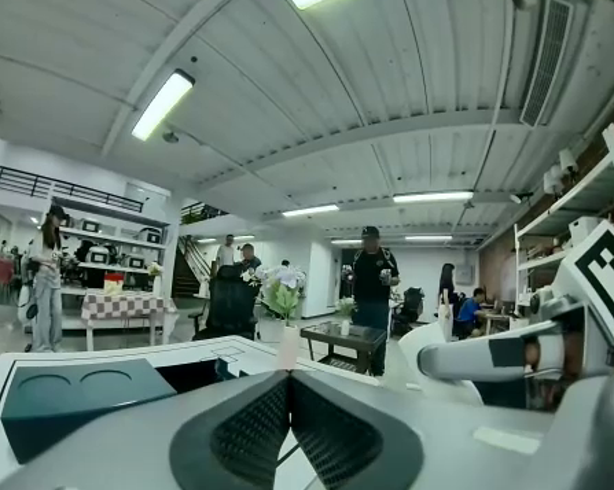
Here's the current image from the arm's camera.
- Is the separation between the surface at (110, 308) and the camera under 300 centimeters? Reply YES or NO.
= YES.
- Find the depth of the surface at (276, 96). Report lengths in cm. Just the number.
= 195.7
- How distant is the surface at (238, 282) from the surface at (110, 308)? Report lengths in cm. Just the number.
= 124.5
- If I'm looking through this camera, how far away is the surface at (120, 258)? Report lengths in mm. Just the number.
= 2396
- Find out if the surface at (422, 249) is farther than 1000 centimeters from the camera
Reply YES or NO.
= NO.
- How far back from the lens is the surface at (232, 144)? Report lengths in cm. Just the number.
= 276.1
